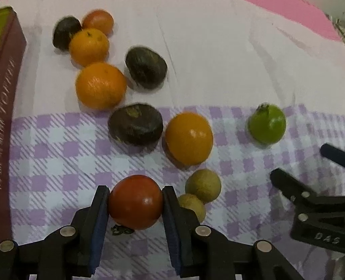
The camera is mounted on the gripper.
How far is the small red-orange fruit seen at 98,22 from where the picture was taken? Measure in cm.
17 cm
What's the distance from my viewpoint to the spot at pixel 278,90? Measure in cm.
23 cm
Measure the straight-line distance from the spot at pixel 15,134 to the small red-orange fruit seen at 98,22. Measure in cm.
13 cm
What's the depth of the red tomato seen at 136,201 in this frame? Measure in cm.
10 cm
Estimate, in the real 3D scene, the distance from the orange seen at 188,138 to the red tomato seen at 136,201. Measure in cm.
6 cm
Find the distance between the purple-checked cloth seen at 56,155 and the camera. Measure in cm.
14 cm
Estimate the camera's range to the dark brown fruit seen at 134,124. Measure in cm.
14 cm
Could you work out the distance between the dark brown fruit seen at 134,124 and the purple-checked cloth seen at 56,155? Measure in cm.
7 cm
